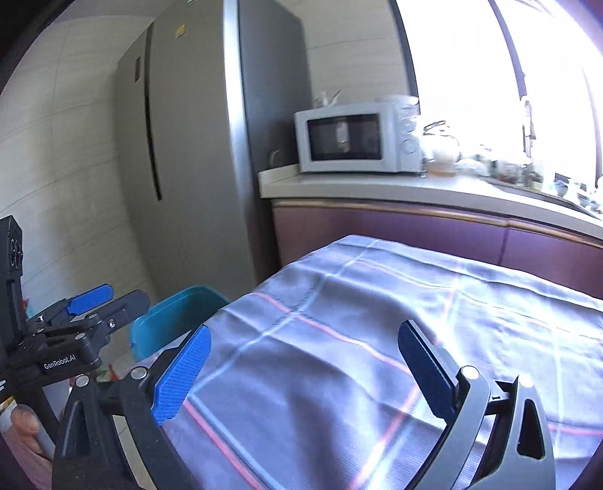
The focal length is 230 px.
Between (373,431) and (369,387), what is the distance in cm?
4.3

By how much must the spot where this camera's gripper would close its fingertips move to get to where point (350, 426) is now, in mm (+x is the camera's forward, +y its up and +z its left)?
(9, -87, -34)

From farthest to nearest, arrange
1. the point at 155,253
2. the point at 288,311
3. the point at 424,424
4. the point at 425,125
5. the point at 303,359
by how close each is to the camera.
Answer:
the point at 155,253 → the point at 425,125 → the point at 288,311 → the point at 303,359 → the point at 424,424

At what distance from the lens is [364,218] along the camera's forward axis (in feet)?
2.046

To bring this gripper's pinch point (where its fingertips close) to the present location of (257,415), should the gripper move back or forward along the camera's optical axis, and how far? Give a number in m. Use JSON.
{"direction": "forward", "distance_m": 0.030}

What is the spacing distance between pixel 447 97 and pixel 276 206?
1061 mm

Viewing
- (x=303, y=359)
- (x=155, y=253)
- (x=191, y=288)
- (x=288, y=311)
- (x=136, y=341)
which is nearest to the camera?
(x=303, y=359)

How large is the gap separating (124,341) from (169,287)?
532 mm

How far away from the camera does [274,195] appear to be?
71.9 centimetres

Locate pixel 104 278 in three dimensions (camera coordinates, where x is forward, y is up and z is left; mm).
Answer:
(967, -103, 1142)

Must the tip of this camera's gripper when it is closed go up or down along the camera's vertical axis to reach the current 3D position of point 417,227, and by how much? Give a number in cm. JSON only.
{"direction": "up", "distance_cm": 12.7}

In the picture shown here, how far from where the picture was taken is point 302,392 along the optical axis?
6.90 inches

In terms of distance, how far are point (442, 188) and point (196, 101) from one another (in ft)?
2.592

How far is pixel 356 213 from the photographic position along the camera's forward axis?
0.627m

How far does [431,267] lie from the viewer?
327mm

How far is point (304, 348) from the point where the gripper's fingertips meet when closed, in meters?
0.101

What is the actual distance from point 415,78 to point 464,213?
2.812ft

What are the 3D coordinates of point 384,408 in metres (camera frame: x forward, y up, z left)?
(0.152, -0.120, -0.066)

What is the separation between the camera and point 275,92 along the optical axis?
71.9cm

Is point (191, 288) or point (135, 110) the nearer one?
point (191, 288)

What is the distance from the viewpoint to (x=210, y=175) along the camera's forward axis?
676 millimetres

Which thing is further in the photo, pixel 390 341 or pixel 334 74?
pixel 334 74

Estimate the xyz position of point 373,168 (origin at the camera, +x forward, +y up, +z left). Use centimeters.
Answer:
(72.3, 31.7, -24.2)

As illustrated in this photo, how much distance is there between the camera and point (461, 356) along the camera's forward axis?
177mm

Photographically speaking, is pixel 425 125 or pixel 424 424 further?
pixel 425 125

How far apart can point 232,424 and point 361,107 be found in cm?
85.5

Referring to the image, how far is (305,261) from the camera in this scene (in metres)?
0.383
